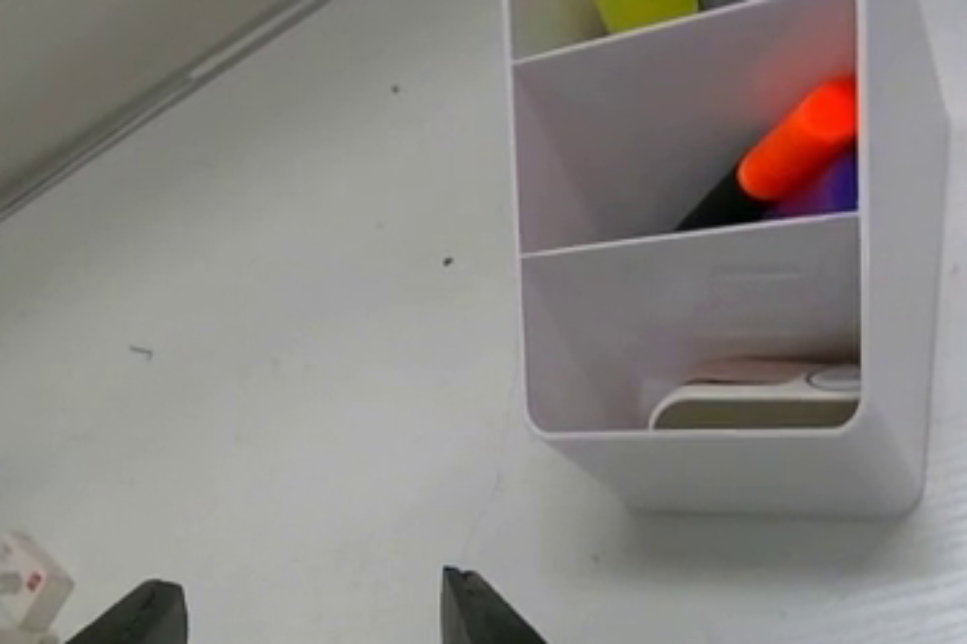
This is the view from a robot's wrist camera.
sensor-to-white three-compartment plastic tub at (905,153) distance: 28 centimetres.
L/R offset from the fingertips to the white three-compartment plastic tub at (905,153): Right 15 centimetres.
